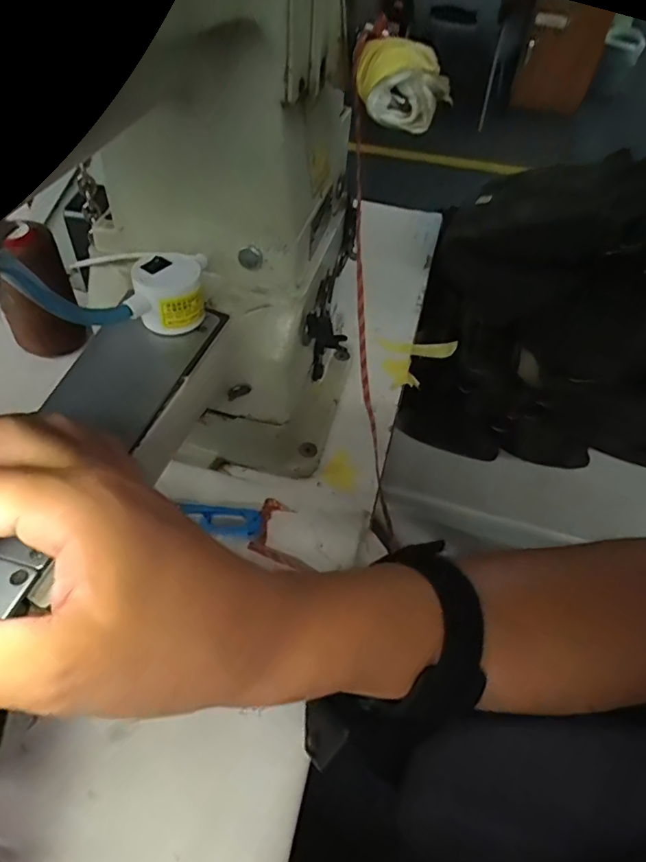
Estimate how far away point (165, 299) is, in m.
0.28
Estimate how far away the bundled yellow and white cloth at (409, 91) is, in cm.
24.3
